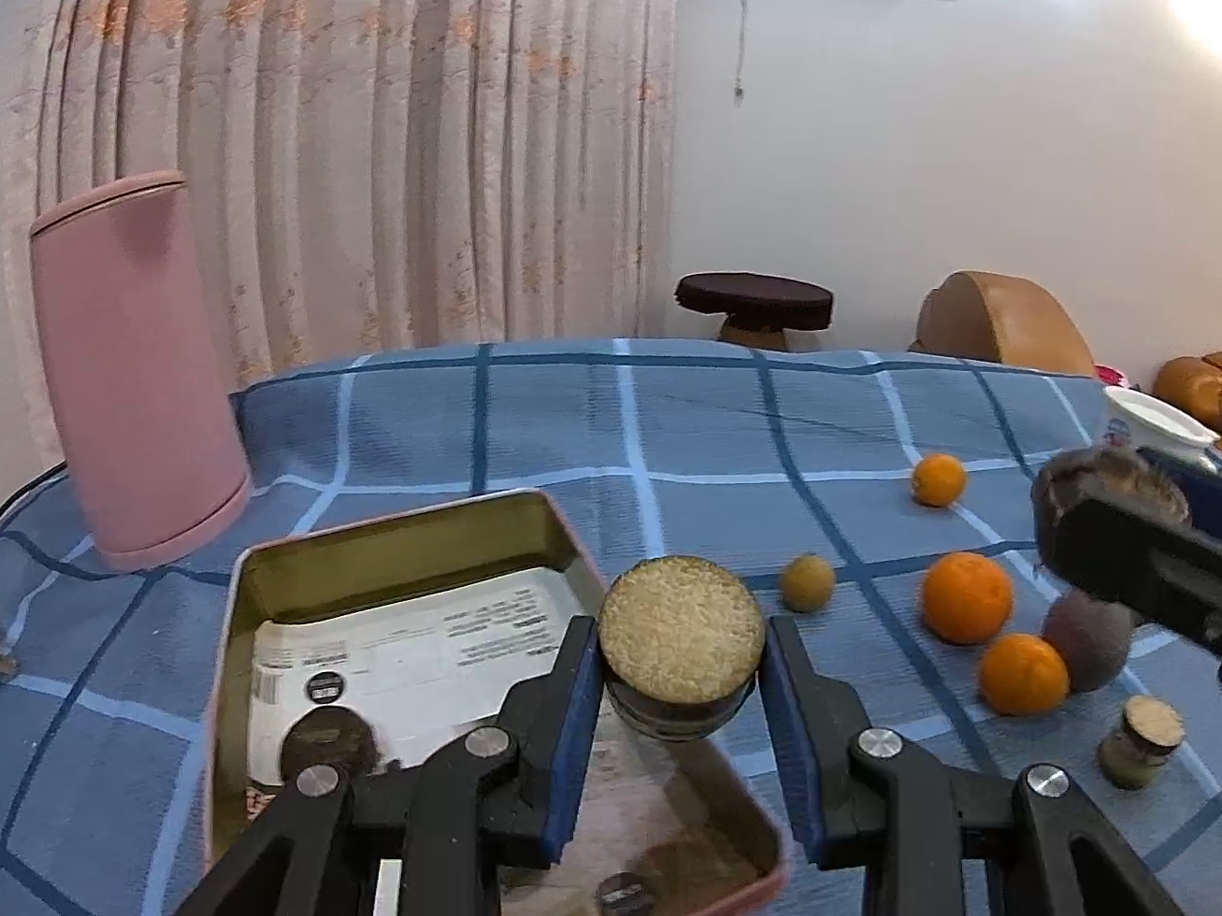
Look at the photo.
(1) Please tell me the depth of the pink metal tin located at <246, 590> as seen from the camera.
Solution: Around 19.3 cm.
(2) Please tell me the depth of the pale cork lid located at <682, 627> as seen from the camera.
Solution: Around 11.4 cm.
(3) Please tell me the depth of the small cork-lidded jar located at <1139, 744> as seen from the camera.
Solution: Around 15.4 cm.
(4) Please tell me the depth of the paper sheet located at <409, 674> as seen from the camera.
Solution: Around 21.2 cm.
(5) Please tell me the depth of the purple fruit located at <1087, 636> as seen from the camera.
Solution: Around 19.6 cm.
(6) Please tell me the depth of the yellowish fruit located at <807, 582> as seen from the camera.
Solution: Around 26.0 cm.
